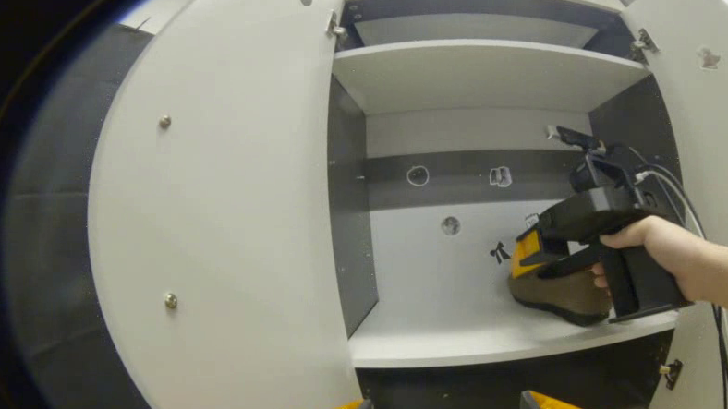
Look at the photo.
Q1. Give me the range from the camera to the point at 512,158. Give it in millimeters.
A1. 527

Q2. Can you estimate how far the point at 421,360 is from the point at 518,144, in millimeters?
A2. 488

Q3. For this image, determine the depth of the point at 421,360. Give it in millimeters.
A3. 291

